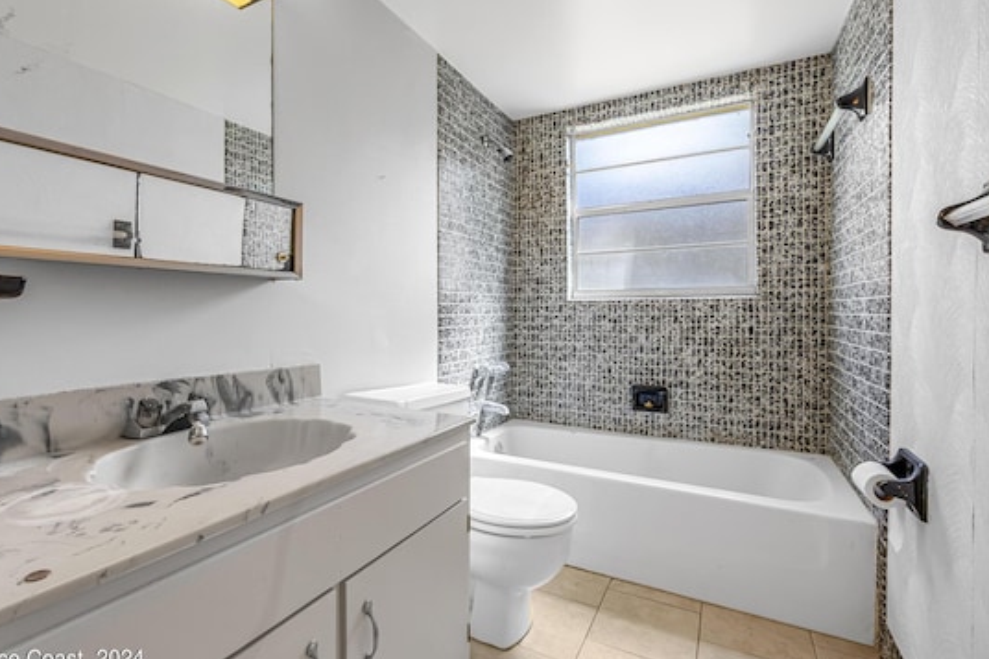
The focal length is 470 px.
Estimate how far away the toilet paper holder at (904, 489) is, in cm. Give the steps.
Endpoints: (900, 448), (926, 522)
Real span ≈ 18.3 cm
Apparent span = sqrt((926 - 900)^2 + (522 - 448)^2) = 78 px
Depth = focal length * real span / apparent span = 470 * 18.3 / 78 = 110.3 cm
